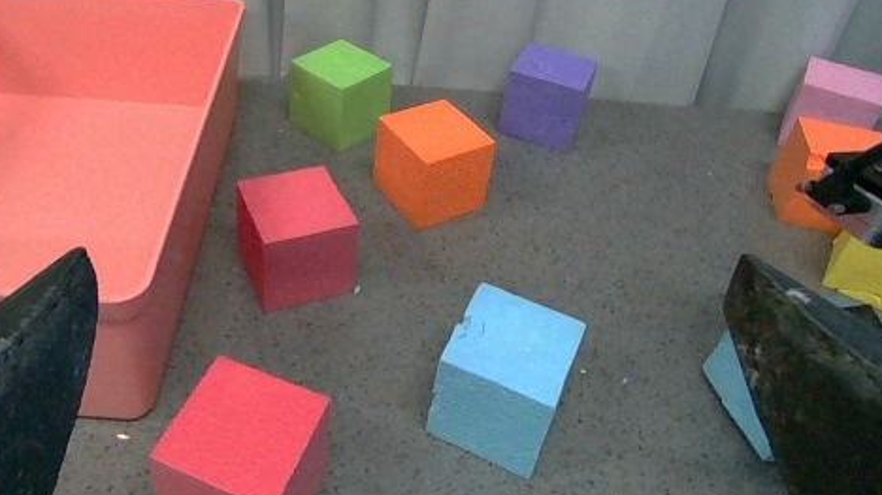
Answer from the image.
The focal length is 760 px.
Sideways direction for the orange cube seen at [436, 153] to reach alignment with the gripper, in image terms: left.
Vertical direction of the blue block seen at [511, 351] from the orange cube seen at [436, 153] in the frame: down
